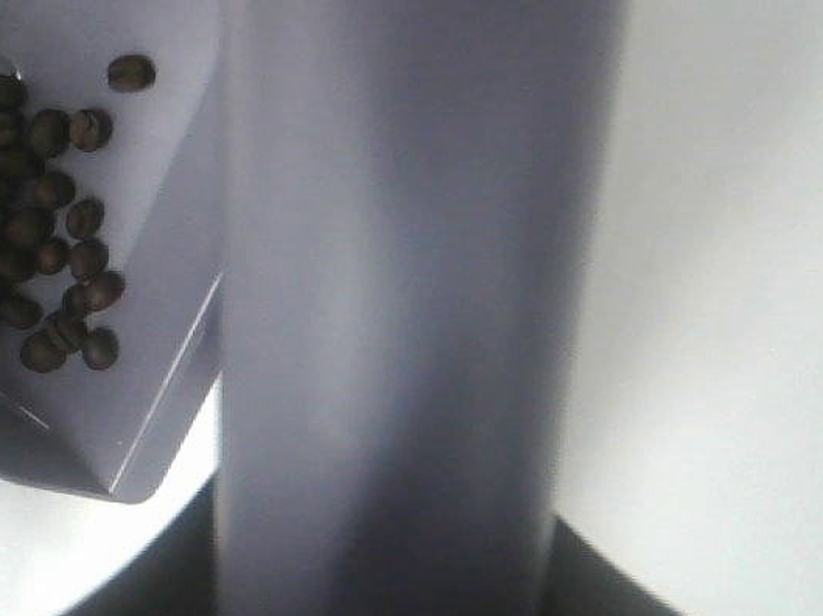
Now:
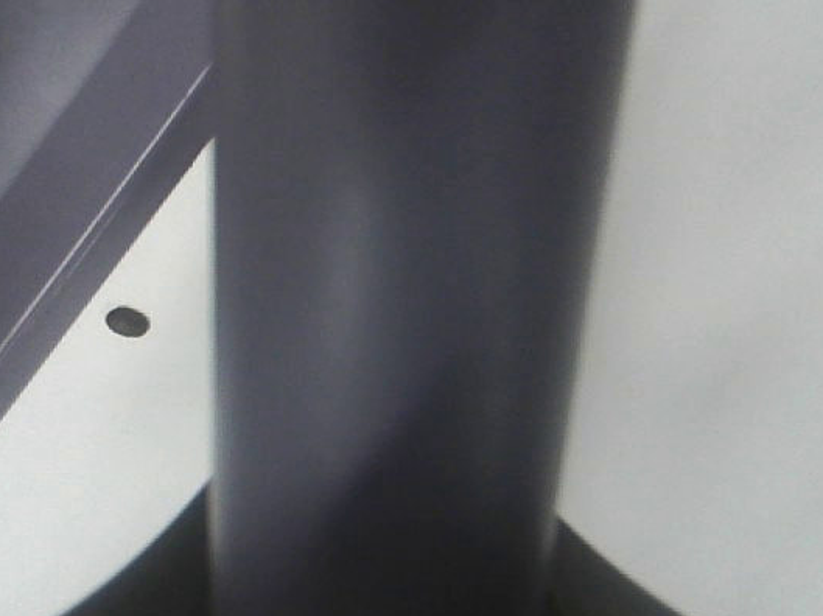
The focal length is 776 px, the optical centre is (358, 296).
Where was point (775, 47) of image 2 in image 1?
out of view
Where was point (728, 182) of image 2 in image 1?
out of view
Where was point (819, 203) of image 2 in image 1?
out of view
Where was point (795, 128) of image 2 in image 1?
out of view
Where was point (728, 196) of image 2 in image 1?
out of view
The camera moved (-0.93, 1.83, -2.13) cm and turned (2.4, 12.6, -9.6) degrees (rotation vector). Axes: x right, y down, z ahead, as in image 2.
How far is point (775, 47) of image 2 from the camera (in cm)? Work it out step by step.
In image 1: out of view, so can't triangulate
Estimated depth ≈ 19.9 cm
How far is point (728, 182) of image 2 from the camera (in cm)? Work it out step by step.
In image 1: out of view, so can't triangulate
Estimated depth ≈ 20.7 cm
